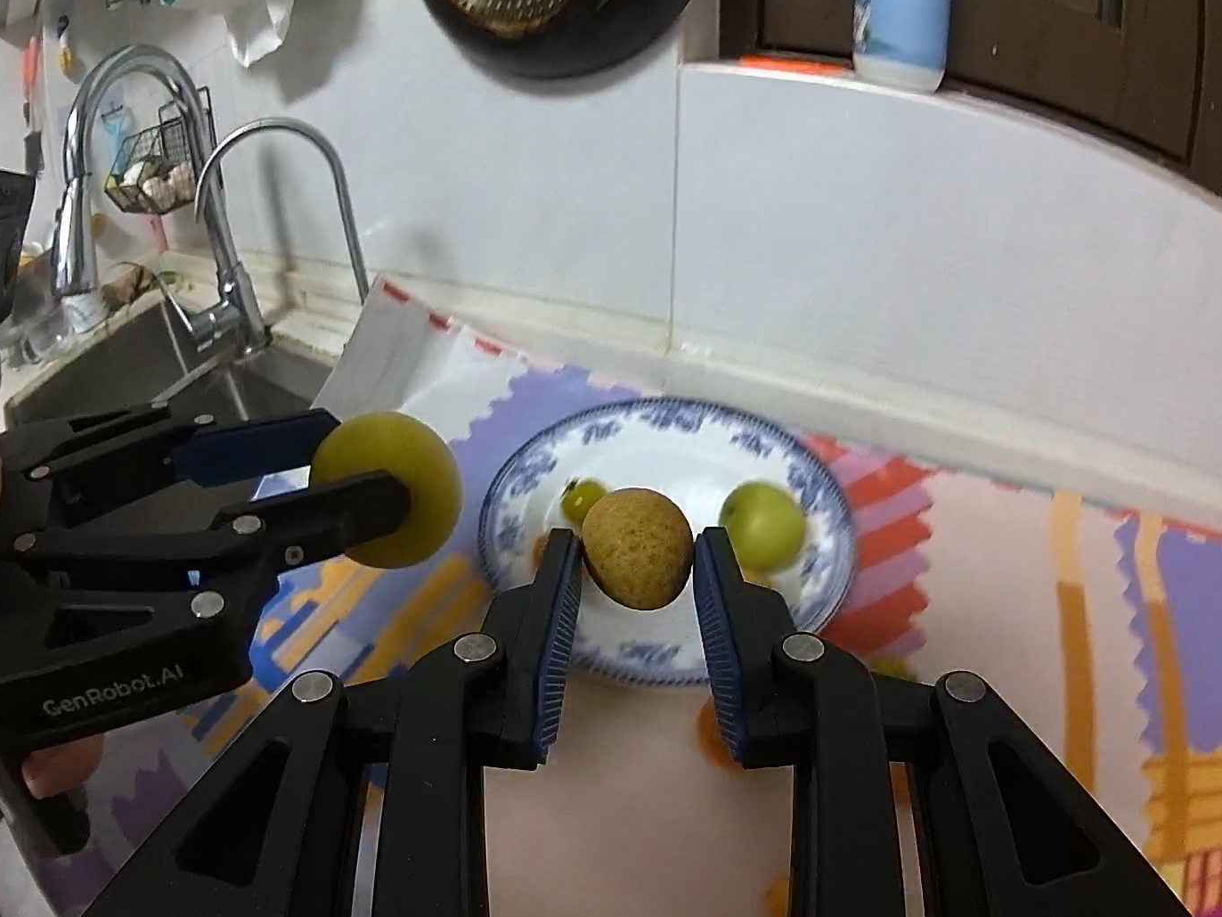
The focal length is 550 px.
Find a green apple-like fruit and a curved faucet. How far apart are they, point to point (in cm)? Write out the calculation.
Green apple-like fruit: at (764, 524), depth ~ 26.2 cm
Curved faucet: at (270, 122), depth ~ 27.7 cm
Offset across the image ~ 39.9 cm
Depth offset = 27.7 - 26.2 = 1.5 cm
Distance = sqrt(offset across the image**2 + depth offset**2) = sqrt(39.9**2 + 1.5**2) = 39.9 cm
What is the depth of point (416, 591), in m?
0.271
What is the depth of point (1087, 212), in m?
0.223
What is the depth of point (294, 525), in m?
0.103
